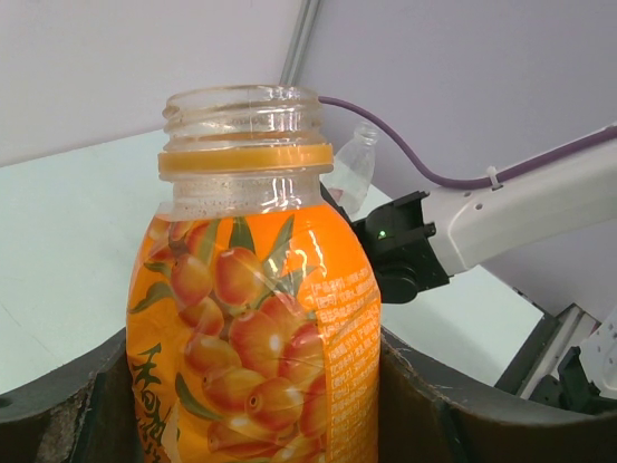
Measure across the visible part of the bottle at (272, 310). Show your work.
Actual size ~ 6.0 cm
Edges: (127, 310), (379, 310)
Apparent size = 379 - 127 = 252 px
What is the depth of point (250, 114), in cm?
9.5
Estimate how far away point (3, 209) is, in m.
0.595
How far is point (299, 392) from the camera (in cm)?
8.1
